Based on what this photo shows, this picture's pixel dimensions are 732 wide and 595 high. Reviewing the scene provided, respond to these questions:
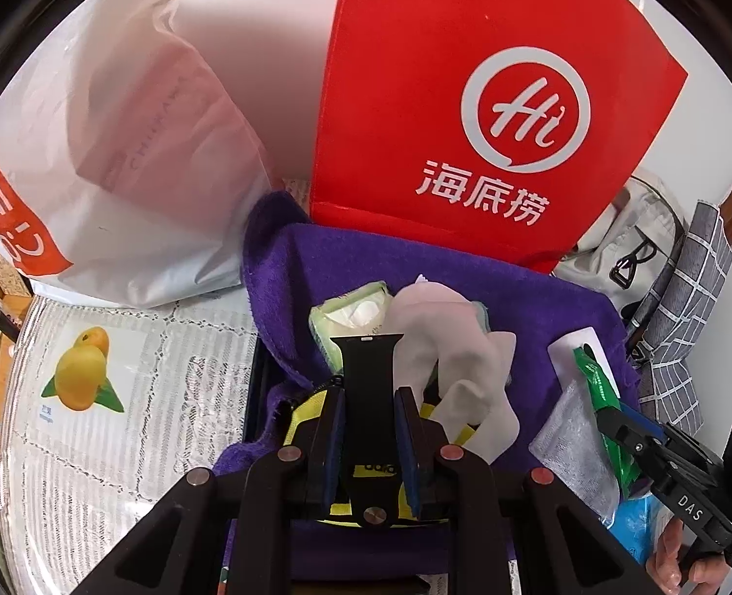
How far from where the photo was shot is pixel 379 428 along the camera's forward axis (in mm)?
114

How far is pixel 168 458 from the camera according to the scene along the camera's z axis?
0.425ft

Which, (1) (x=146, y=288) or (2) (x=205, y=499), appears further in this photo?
(1) (x=146, y=288)

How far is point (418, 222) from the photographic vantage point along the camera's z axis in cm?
20.5

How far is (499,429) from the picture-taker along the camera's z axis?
0.112 metres

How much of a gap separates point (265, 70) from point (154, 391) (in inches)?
10.40

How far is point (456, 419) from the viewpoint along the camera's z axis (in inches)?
4.74

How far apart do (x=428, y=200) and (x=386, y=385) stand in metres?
0.126

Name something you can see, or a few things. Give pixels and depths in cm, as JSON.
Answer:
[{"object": "limp white glove", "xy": [461, 367], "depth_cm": 12.4}, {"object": "fuzzy purple towel", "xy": [471, 284], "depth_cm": 22.6}]

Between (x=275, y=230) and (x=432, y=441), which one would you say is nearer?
(x=432, y=441)

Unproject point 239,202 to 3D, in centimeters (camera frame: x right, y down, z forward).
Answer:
(-7.8, -6.0, 16.9)

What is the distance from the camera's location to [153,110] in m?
0.081

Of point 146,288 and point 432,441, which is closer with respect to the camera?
point 432,441

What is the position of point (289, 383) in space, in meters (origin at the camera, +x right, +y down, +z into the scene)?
(-0.039, 0.043, 0.144)

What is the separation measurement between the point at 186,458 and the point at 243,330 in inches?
3.66

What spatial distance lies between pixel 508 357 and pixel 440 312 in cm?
4.9

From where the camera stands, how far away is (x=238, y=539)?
4.3 cm

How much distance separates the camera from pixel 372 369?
0.127 meters
